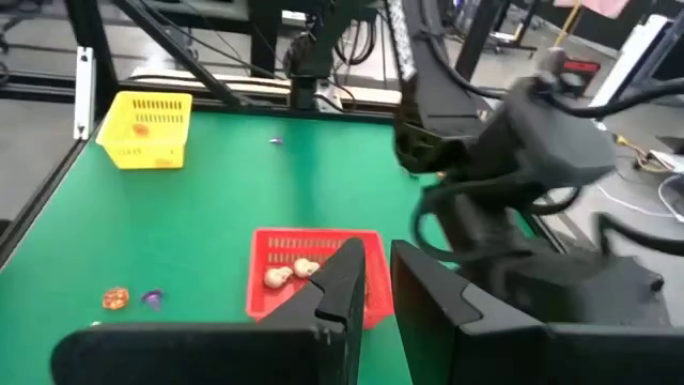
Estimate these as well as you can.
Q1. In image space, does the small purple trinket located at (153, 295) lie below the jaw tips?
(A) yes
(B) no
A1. A

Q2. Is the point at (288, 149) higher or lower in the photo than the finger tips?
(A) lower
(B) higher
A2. B

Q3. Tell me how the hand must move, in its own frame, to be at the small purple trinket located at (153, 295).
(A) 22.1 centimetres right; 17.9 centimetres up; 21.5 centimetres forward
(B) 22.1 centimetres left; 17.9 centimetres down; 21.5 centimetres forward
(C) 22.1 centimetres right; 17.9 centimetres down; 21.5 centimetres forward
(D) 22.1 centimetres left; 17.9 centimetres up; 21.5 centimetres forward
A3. B

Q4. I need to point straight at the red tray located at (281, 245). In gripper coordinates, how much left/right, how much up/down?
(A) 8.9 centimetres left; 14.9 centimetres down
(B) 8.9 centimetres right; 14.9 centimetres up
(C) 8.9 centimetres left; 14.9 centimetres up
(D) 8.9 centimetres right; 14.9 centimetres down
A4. A

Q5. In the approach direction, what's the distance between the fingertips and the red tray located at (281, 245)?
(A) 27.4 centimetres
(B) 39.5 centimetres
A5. A

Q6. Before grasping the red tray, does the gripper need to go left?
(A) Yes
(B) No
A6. A

